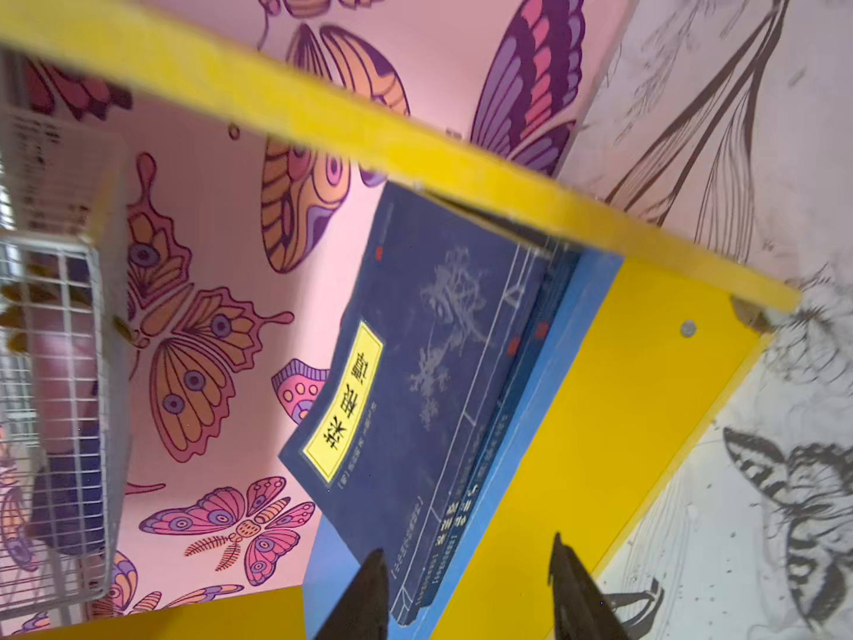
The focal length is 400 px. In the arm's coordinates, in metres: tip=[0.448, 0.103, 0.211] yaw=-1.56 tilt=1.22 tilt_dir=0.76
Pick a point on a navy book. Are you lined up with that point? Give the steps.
Navy book: pixel (381, 449)
Where the gripper would land if it went straight down: (832, 520)
Gap right in the image ~ -0.121 m
Gap up in the image ~ 0.032 m
Image right, in the arm's axes = (cos(yaw), sin(yaw)) = (cos(-1.56), sin(-1.56)) = (0.011, -1.000)
Image up, in the arm's axes = (-sin(yaw), cos(yaw)) = (1.000, 0.011)
Move = gap right * image right + gap up * image up = -0.121 * (0.011, -1.000) + 0.032 * (1.000, 0.011) = (0.031, 0.121) m
Target = tip + move = (0.448, 0.103) + (0.031, 0.121) = (0.479, 0.224) m
Length of the move = sqrt(0.031**2 + 0.121**2) = 0.125 m
Lined up (within 0.02 m)? 0.125 >= 0.02, so no
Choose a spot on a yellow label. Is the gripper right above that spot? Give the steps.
Yellow label: pixel (331, 442)
Where the gripper would land if it went straight down: (832, 520)
Gap right in the image ~ -0.167 m
Gap up in the image ~ 0.038 m
Image right, in the arm's axes = (cos(yaw), sin(yaw)) = (cos(-1.56), sin(-1.56)) = (0.011, -1.000)
Image up, in the arm's axes = (-sin(yaw), cos(yaw)) = (1.000, 0.011)
Move = gap right * image right + gap up * image up = -0.167 * (0.011, -1.000) + 0.038 * (1.000, 0.011) = (0.036, 0.167) m
Target = tip + move = (0.448, 0.103) + (0.036, 0.167) = (0.484, 0.270) m
Length of the move = sqrt(0.036**2 + 0.167**2) = 0.171 m
Lined up (within 0.02 m)? 0.171 >= 0.02, so no
